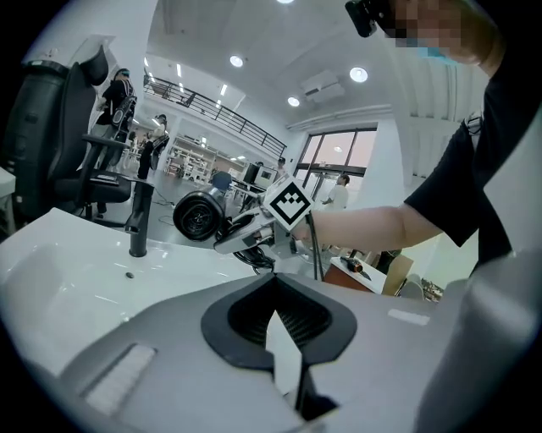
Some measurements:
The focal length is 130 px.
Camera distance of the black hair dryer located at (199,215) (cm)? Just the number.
15.6
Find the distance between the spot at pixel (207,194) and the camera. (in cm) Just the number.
15.4
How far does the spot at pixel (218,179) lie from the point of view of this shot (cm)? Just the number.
245.6
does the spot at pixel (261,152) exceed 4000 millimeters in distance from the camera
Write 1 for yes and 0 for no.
1
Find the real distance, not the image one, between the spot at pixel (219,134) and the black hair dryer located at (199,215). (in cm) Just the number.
552.3
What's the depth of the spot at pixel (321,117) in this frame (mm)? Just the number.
4156
